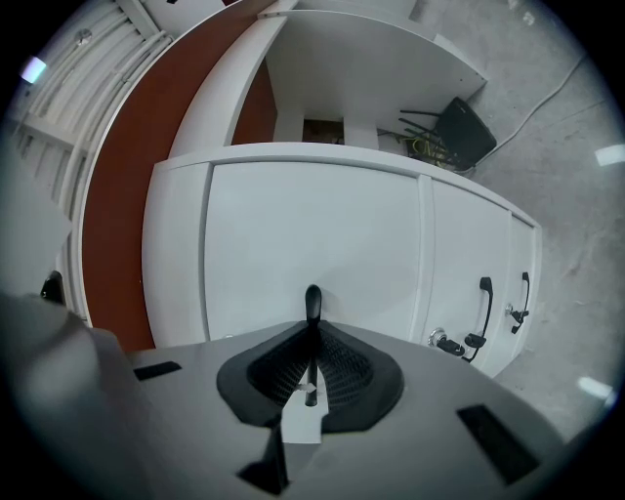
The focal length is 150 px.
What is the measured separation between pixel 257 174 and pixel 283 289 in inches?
3.45

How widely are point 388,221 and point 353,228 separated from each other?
2.9cm

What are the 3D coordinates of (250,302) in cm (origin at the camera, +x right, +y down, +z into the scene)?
(-4.6, 3.9, 9.9)

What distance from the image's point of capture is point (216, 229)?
113mm

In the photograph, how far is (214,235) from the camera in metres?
0.113

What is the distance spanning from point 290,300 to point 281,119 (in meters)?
0.710

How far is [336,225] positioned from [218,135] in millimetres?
137

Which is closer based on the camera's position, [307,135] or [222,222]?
[222,222]

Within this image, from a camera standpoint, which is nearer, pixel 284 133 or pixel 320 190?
pixel 320 190

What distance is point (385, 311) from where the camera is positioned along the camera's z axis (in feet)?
0.340

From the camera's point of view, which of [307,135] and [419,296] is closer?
[419,296]

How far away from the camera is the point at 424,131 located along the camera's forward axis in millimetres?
440

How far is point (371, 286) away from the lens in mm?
103

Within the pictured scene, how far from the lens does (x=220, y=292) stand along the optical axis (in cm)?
11.3

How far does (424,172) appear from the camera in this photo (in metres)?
0.101

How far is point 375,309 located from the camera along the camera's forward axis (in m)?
0.103

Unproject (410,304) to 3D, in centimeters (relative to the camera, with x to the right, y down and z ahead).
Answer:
(7.9, 4.5, 10.4)
